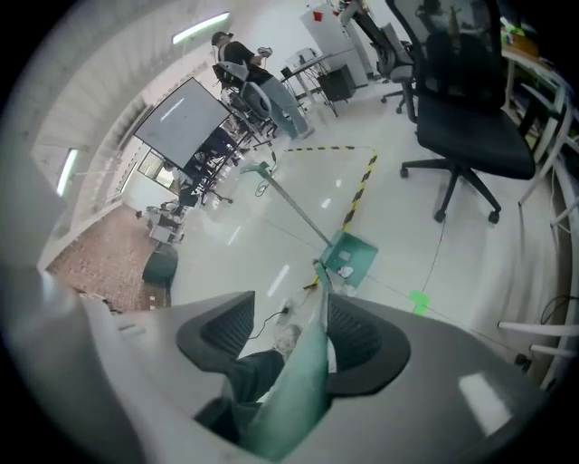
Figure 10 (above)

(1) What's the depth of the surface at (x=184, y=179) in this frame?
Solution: 248.4 centimetres
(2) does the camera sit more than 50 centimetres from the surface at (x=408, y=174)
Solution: yes
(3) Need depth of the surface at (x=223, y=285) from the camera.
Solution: 127.8 centimetres
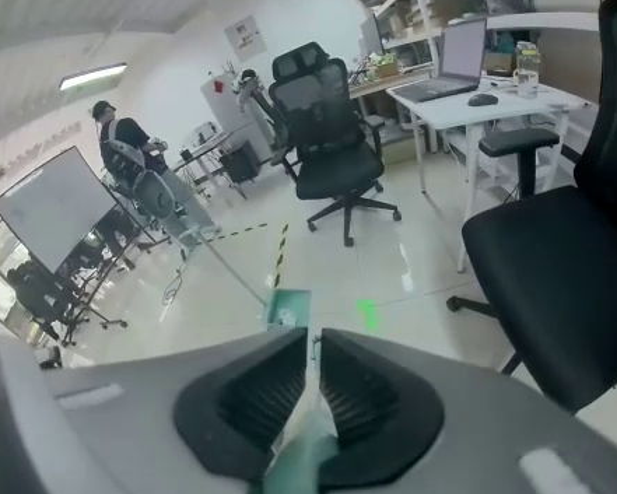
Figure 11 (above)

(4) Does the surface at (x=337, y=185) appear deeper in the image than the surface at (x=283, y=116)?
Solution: no
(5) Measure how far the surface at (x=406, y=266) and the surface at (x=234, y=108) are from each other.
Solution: 324.2 centimetres
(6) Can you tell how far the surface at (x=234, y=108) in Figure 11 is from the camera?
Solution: 274.7 centimetres
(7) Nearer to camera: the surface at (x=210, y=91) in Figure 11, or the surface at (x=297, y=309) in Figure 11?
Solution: the surface at (x=297, y=309) in Figure 11
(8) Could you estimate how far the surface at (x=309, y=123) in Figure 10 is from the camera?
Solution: 177.3 centimetres
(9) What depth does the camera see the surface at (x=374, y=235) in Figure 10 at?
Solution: 71.7 centimetres
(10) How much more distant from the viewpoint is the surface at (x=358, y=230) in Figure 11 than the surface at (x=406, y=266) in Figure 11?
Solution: 33.5 centimetres
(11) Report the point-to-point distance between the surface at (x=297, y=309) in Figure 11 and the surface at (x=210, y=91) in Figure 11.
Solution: 329.7 centimetres
